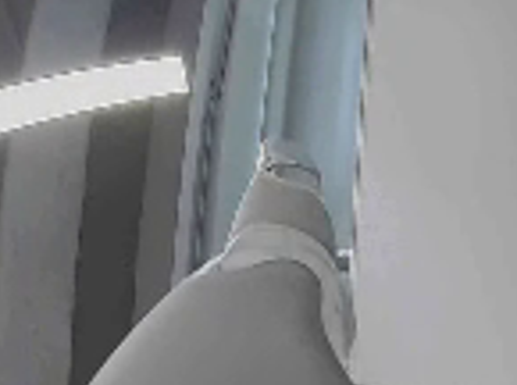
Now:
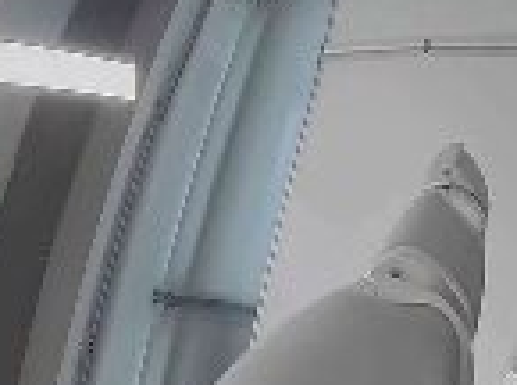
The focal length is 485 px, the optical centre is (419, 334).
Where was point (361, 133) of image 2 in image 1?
[428, 58]
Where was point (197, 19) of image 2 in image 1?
out of view
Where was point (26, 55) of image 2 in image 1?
[69, 83]
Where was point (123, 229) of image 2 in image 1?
[201, 218]
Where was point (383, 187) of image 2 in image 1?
[461, 110]
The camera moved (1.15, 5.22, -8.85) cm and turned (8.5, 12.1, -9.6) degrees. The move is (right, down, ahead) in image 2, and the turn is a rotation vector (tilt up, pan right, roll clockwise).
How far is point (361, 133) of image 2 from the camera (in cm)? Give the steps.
Same point in image 1: (428, 58)
Lens distortion: too large to triangulate
Estimated depth ≈ 127.6 cm
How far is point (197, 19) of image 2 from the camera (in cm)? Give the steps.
Same point in image 1: out of view, so can't triangulate
Estimated depth ≈ 189.3 cm
